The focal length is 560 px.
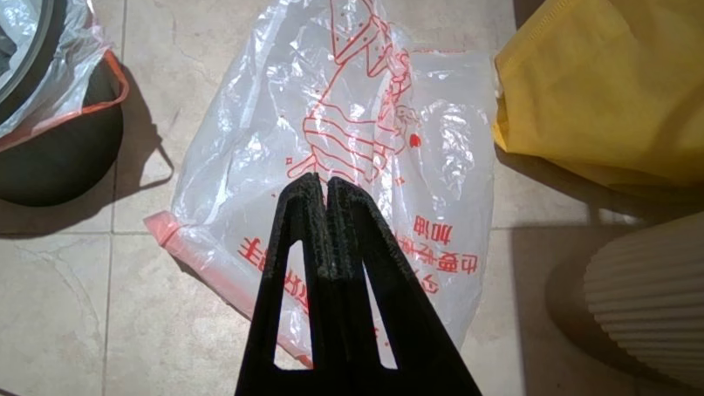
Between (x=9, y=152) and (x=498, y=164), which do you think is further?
(x=498, y=164)

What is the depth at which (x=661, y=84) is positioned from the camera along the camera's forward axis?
52.5 centimetres

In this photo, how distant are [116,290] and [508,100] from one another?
50.7cm

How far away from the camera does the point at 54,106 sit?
44.7 cm

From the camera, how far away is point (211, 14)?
2.360 feet

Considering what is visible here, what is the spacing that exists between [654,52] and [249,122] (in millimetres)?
387

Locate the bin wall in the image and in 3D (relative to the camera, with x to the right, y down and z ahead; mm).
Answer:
(104, 89), at (-237, -104, 510)

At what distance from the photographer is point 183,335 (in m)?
0.626

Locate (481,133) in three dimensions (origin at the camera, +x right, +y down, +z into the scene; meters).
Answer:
(0.135, -0.068, 0.621)

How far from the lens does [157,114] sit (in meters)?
0.683

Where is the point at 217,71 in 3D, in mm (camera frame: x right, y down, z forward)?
(-174, -163, 703)

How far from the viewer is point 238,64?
62.0cm

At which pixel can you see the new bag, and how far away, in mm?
(349, 101), 640 mm

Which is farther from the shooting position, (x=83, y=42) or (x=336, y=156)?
(x=336, y=156)

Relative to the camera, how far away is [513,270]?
0.694m

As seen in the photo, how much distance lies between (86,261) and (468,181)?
17.71 inches

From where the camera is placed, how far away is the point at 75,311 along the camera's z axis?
0.618 metres

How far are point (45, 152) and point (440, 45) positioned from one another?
494mm
